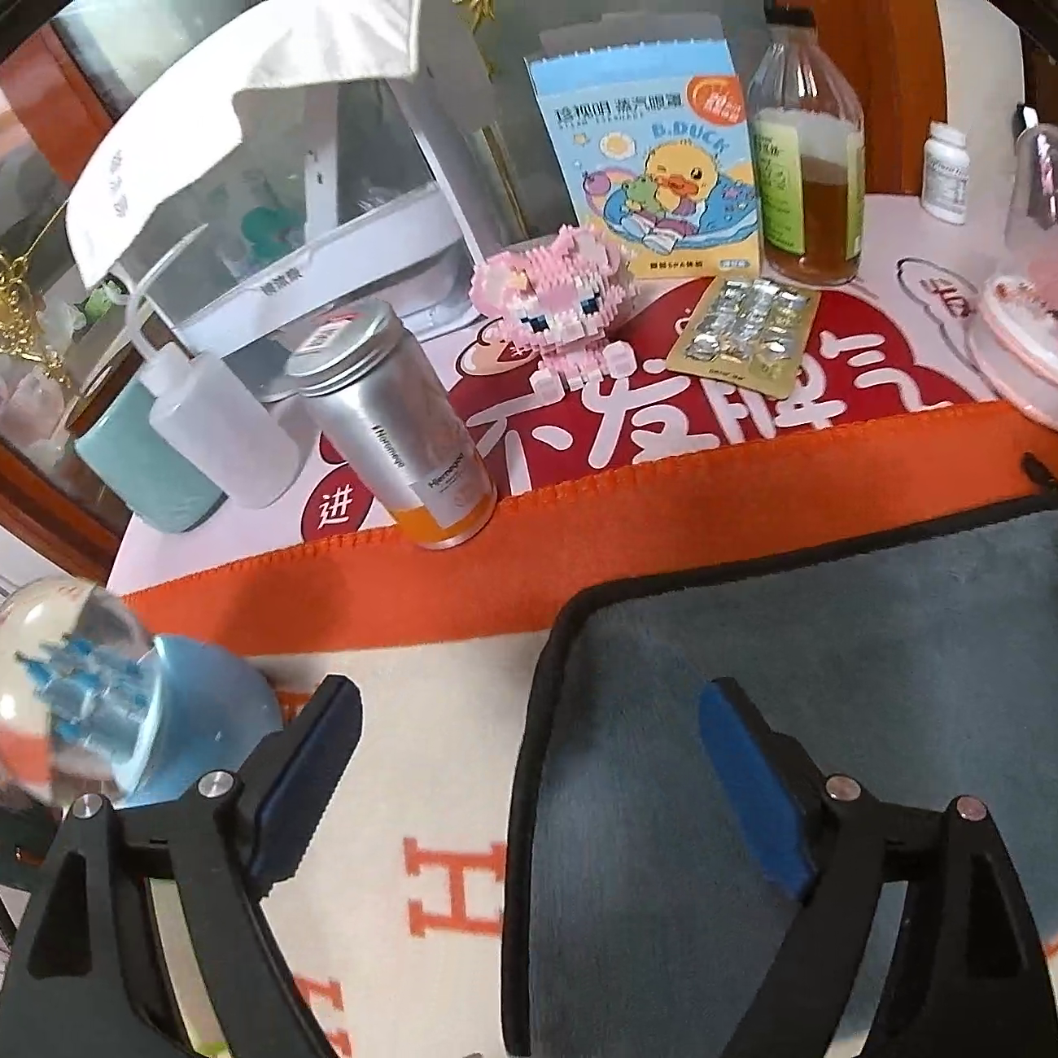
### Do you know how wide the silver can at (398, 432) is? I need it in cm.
5.0 cm

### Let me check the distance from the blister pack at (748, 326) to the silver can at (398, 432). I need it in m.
0.210 m

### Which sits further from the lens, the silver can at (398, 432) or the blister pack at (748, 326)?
the blister pack

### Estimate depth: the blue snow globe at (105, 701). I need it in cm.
14.0 cm

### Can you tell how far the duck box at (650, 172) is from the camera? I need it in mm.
236 mm

